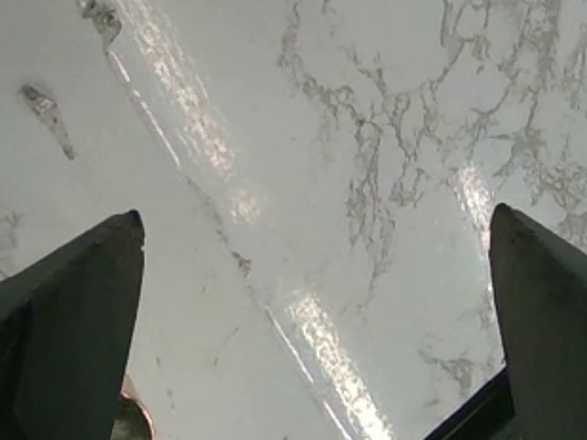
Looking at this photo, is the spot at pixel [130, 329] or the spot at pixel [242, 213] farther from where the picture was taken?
the spot at pixel [242, 213]
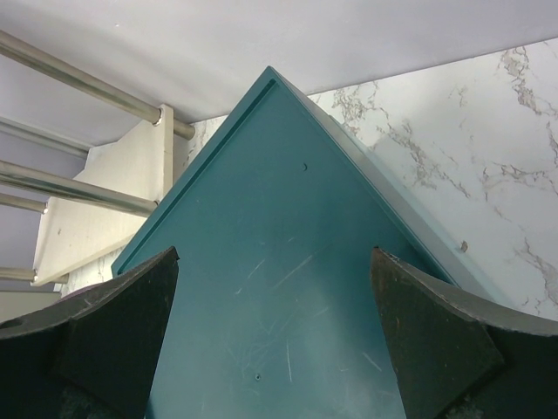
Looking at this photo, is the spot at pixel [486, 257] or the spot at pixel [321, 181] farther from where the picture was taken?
the spot at pixel [486, 257]
